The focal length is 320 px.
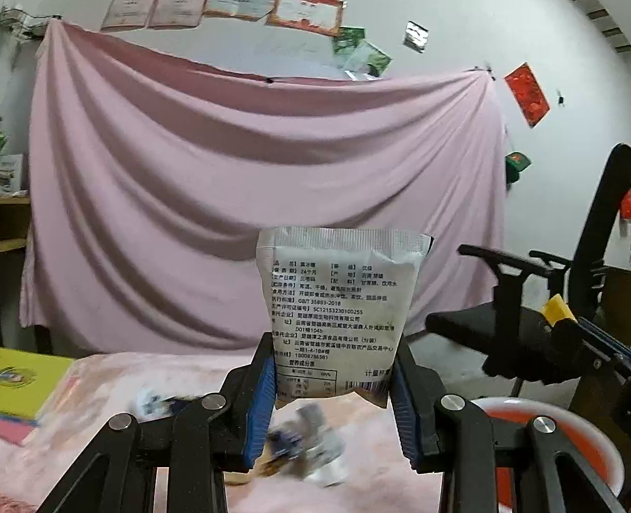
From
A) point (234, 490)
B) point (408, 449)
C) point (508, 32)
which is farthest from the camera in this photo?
point (508, 32)

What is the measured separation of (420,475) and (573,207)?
2092 millimetres

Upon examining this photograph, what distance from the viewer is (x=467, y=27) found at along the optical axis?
3.884 ft

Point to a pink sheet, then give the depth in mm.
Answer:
[250, 179], 979 mm

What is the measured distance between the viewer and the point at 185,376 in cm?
30.9

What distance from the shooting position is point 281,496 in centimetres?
18.2

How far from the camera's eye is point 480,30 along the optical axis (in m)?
1.21

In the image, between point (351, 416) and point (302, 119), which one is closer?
point (351, 416)

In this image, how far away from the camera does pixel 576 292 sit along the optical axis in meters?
0.50

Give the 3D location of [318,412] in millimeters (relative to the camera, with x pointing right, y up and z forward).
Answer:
(2, -138, 259)

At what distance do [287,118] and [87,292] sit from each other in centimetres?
85.3

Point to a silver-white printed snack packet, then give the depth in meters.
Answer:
[339, 303], 0.095 meters

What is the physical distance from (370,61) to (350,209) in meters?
0.62

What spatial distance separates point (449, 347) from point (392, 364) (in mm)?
1376

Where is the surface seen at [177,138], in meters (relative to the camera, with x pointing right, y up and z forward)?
(-0.437, 0.370, 0.897)

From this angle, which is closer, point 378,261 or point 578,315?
point 378,261

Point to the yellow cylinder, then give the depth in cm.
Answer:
[558,310], 14.1 cm

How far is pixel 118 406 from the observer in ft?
0.79

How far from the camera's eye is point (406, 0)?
108.0 cm

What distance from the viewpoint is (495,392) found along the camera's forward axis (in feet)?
3.94
